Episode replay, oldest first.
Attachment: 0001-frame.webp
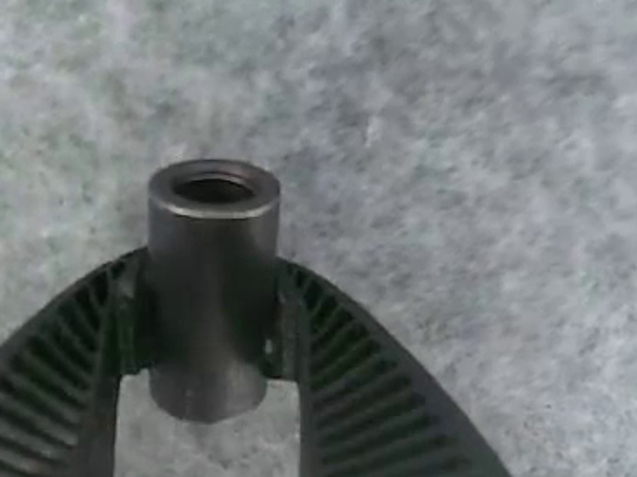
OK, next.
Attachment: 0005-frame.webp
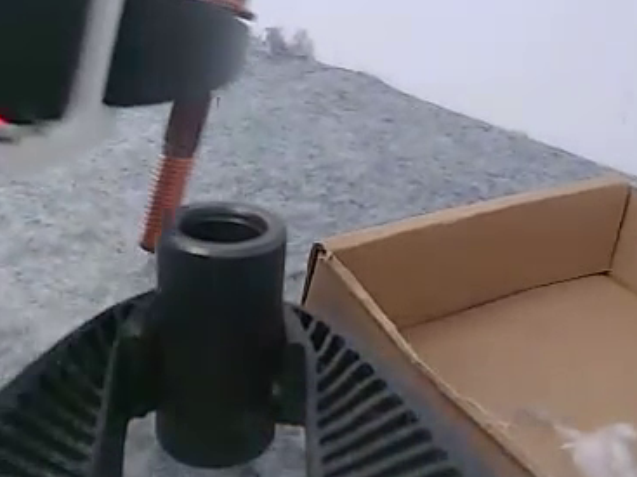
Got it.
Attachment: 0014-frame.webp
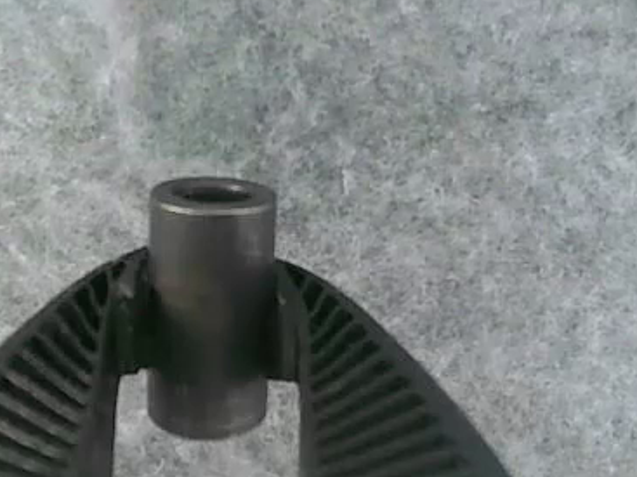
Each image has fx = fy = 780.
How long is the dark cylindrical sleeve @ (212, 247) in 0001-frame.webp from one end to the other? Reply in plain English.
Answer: The maximum extent of the dark cylindrical sleeve @ (212, 247) in 0001-frame.webp is roughly 4.0 centimeters.
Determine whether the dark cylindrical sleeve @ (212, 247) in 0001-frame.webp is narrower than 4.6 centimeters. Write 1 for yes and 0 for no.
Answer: 1
